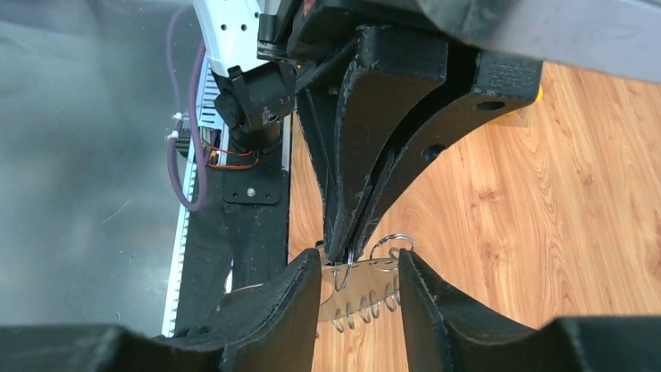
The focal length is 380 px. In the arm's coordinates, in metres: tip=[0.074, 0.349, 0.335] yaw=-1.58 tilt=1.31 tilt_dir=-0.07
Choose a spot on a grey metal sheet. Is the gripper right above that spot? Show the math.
Grey metal sheet: pixel (83, 201)
Going straight down, the gripper lands at: (347, 258)
Offset right in the image ≈ -0.264 m
Offset up in the image ≈ 0.152 m
Image right, in the arm's axes = (cos(yaw), sin(yaw)) = (cos(-1.58), sin(-1.58)) = (-0.009, -1.000)
Image up, in the arm's axes = (-sin(yaw), cos(yaw)) = (1.000, -0.009)
Move = offset right · image right + offset up · image up = -0.264 · (-0.009, -1.000) + 0.152 · (1.000, -0.009) = (0.154, 0.263) m
Target = tip + move = (0.074, 0.349) + (0.154, 0.263) = (0.228, 0.612) m
Length of the move = √(0.154² + 0.263²) = 0.305 m
Lined up (within 0.02 m)? 0.305 ≥ 0.02, so no
